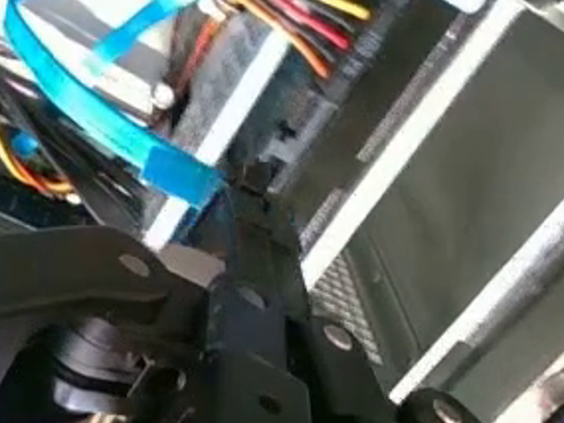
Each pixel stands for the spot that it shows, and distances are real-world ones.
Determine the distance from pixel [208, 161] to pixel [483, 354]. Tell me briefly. The distance from pixel [208, 161] to pixel [483, 354] is 8.7 cm.
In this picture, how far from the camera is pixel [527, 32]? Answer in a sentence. From where the picture was taken, pixel [527, 32] is about 28.7 cm away.
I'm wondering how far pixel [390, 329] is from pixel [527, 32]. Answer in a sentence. A string stretched from pixel [527, 32] to pixel [390, 329] would measure 11.2 cm.
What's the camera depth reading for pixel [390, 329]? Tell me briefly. The camera's distance to pixel [390, 329] comes out to 27.7 cm.
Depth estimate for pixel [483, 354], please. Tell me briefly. Pixel [483, 354] is at a depth of 20.8 cm.
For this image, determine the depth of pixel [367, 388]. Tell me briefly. Pixel [367, 388] sits 11.7 cm from the camera.
